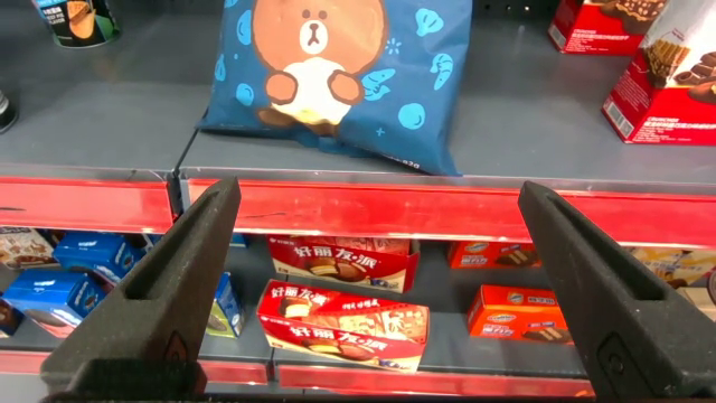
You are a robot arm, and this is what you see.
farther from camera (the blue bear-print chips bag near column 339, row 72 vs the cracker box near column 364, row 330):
The cracker box.
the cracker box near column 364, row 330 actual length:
0.227 m.
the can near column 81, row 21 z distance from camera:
0.365 m.
